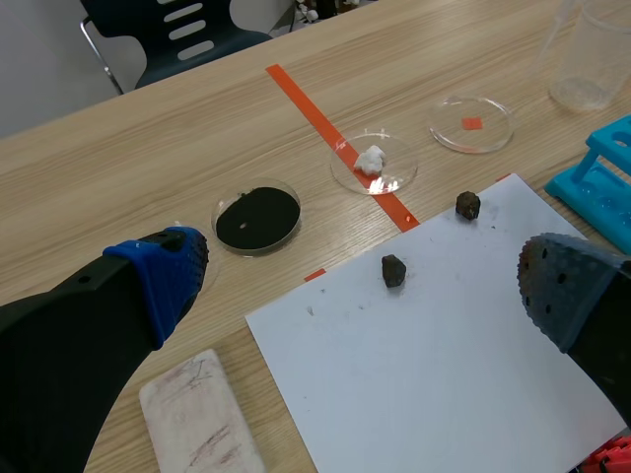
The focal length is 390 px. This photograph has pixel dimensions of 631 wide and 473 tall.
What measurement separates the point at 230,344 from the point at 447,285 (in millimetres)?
189

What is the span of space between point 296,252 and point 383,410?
154mm

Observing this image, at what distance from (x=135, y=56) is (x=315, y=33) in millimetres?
704

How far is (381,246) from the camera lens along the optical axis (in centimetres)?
35.8

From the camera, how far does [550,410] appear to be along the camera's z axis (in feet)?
0.894

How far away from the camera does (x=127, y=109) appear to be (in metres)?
0.500

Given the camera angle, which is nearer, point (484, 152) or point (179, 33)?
point (484, 152)

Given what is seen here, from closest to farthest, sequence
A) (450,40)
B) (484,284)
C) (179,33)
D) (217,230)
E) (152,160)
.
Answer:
(484,284) < (217,230) < (152,160) < (450,40) < (179,33)

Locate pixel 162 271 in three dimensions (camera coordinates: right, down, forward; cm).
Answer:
(-3.8, 0.7, 9.3)

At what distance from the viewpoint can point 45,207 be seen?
0.415 m

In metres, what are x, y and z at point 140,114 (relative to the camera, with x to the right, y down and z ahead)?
(-0.228, -0.165, 0.492)

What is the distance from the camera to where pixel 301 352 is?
0.309 m

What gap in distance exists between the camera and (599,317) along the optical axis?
79 millimetres

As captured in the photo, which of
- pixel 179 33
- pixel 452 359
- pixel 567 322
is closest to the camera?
pixel 567 322

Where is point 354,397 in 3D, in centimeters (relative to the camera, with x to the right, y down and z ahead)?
(2.6, 11.5, 28.8)

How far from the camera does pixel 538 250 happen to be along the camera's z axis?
0.097 m

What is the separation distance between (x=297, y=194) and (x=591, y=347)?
336 mm

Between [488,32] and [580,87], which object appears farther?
[488,32]

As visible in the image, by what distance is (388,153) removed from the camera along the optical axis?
42.3 cm

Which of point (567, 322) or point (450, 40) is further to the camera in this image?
point (450, 40)

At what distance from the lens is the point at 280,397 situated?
0.292 metres

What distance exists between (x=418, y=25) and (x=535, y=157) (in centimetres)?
28.8

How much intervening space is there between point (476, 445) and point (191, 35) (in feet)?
3.797
